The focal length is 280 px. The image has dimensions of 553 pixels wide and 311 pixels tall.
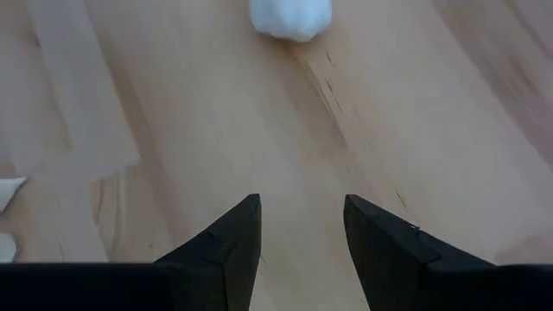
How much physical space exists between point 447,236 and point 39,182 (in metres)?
0.29

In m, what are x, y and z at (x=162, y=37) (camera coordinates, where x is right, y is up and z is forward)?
(-0.094, 0.097, 0.228)

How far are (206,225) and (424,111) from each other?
173mm

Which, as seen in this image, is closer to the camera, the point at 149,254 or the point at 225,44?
the point at 149,254

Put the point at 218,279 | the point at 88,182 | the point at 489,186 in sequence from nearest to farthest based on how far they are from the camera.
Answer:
1. the point at 218,279
2. the point at 489,186
3. the point at 88,182

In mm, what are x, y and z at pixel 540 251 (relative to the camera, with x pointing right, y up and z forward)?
(164, -59, 175)

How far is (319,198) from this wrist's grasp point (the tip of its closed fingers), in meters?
0.09

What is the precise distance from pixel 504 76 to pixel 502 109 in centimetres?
2.5

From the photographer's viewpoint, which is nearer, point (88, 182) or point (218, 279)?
point (218, 279)

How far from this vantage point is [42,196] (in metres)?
0.21

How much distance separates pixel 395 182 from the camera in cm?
19.1

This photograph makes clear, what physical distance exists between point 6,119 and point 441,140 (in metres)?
0.33

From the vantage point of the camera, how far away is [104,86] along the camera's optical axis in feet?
0.73

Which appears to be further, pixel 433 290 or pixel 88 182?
pixel 88 182

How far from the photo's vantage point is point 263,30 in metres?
0.20

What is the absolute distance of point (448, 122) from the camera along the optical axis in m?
0.20

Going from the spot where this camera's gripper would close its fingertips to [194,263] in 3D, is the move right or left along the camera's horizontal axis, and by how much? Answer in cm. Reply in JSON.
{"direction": "left", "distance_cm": 2.8}

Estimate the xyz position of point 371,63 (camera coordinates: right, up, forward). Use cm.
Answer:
(6.9, 7.0, 21.0)

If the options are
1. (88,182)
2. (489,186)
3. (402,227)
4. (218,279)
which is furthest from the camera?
(88,182)

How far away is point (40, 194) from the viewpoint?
0.21 metres

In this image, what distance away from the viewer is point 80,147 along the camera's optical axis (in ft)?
0.70

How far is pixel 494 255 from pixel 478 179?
4.9cm

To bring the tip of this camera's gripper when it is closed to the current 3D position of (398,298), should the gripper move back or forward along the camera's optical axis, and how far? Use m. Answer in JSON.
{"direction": "back", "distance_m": 0.040}

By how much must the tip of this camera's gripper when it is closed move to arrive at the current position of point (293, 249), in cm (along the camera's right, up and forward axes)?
(-0.1, -4.2, 7.7)

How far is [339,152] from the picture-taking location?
198 millimetres

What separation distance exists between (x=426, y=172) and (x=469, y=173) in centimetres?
2.8

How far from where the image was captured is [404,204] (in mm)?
187
